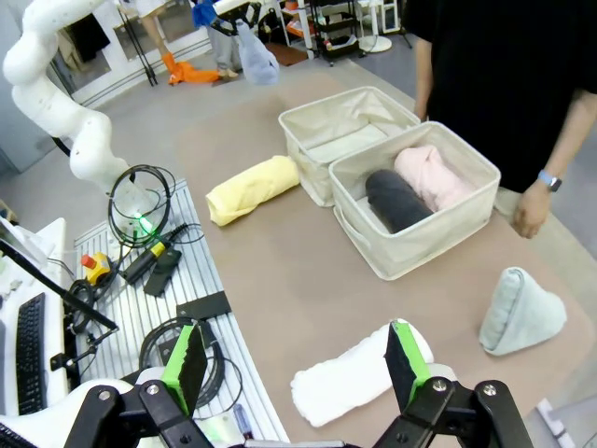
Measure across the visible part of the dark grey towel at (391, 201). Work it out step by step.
Physical size: about 9.0 cm
Edges: (377, 214), (410, 186)
Size in pixels = sqrt((410 - 377)^2 + (214 - 186)^2) = 43 px
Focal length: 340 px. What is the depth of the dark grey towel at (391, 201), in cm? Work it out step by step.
Distance from the camera = focal length * physical size / size in pixels = 340 * 9.0 / 43 = 71.2 cm
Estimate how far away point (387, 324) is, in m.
0.549
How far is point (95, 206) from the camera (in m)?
2.413
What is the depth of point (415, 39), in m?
3.084
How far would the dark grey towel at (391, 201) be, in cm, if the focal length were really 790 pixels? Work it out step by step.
Distance from the camera = focal length * physical size / size in pixels = 790 * 9.0 / 43 = 165.3 cm
